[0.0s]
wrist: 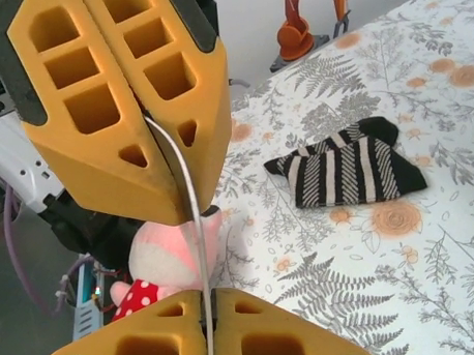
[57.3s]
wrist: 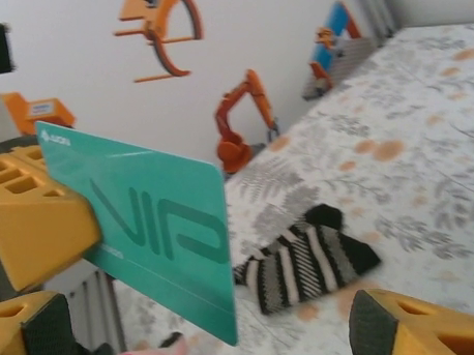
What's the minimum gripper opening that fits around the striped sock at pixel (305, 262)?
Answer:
about 12.1cm
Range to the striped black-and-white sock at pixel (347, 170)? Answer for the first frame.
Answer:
about 46.3cm
